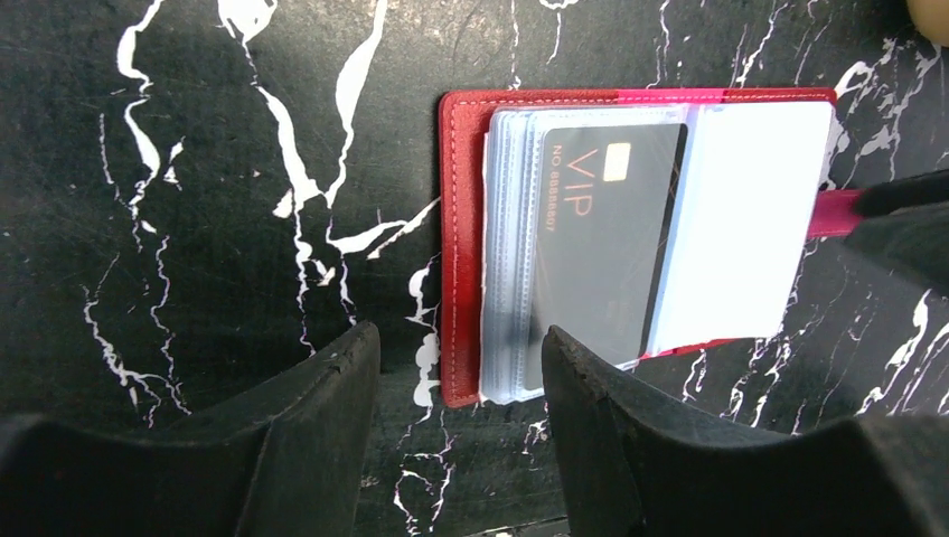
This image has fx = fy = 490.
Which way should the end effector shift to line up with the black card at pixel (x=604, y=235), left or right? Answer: right
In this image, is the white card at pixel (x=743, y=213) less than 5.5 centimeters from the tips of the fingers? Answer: no
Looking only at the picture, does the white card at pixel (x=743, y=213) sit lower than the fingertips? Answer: no
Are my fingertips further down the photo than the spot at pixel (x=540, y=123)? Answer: yes
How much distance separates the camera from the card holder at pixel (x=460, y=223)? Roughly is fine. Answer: 14 centimeters
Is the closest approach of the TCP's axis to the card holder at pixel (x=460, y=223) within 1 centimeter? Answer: no
